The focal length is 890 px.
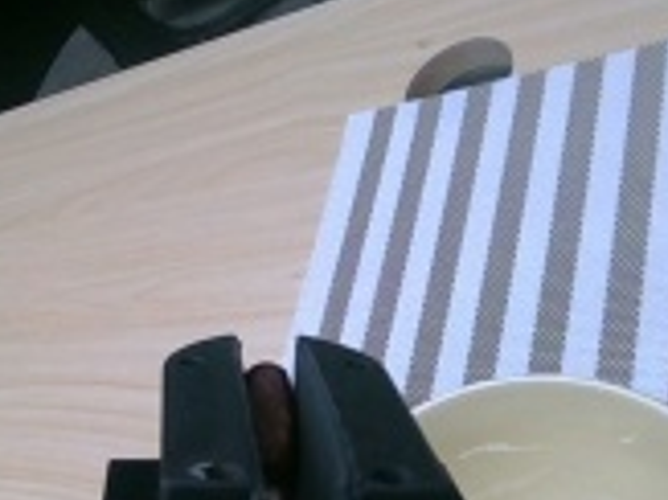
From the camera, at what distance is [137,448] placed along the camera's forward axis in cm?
39.4

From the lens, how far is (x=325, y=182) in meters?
0.429

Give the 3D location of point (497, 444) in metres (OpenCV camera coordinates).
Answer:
(0.044, 0.054, 0.251)

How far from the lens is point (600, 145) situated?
14.24 inches

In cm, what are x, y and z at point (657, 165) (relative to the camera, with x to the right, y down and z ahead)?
(11.2, -2.8, 34.4)

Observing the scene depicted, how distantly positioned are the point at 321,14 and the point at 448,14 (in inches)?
3.33

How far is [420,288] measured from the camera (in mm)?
365

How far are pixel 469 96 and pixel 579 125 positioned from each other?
0.057m

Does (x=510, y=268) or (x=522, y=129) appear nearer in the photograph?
(x=510, y=268)

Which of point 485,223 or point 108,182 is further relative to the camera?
point 108,182

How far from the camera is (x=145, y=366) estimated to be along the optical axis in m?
0.422

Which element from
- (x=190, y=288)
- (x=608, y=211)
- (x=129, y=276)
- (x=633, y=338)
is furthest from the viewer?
(x=129, y=276)

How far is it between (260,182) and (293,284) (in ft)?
0.244

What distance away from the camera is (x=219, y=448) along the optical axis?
0.081m

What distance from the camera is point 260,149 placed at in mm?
470

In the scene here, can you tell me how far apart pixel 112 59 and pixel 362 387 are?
1.809 meters

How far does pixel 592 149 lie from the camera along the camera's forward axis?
14.26 inches

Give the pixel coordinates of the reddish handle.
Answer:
(264, 407)
